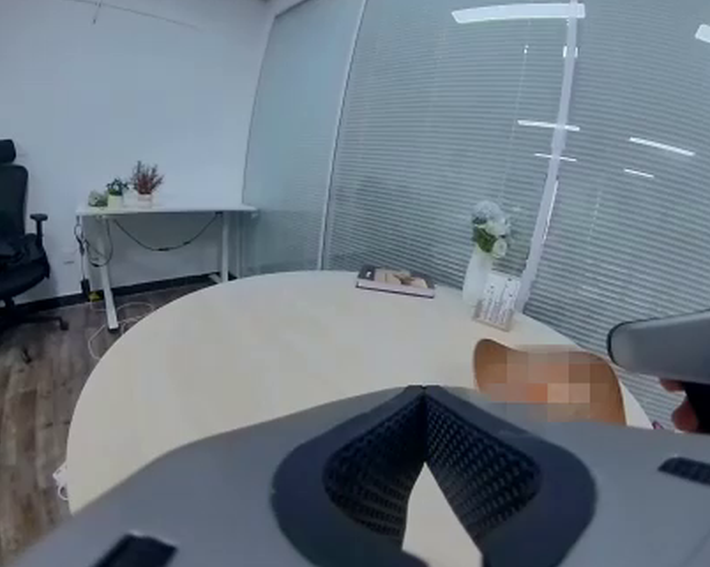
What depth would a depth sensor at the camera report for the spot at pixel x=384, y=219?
around 1.21 m
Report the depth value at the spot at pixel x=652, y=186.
around 0.47 m
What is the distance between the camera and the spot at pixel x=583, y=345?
around 0.71 m
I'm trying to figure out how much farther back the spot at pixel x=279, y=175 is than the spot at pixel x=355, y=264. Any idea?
around 0.35 m
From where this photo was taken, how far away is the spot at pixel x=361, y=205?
around 1.29 m
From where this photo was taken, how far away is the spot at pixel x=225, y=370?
around 0.41 m
